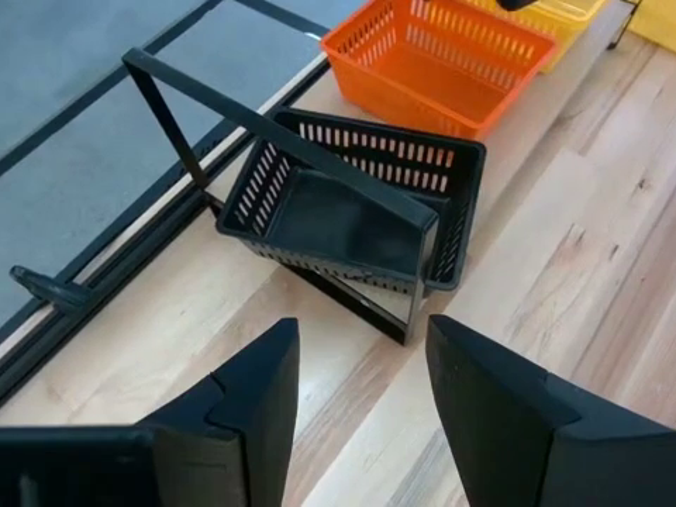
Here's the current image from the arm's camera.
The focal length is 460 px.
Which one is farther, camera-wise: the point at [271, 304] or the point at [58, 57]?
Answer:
the point at [58, 57]
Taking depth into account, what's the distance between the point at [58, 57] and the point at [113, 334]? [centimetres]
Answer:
201.5 cm
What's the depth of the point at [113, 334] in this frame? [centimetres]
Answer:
36.4 cm
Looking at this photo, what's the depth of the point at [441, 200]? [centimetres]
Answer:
36.0 cm
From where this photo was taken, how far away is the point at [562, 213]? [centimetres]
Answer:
39.7 cm
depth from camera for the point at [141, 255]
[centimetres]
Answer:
38.8 cm
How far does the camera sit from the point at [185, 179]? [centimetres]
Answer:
42.2 cm
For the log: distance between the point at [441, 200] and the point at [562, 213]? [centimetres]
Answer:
11.8 cm
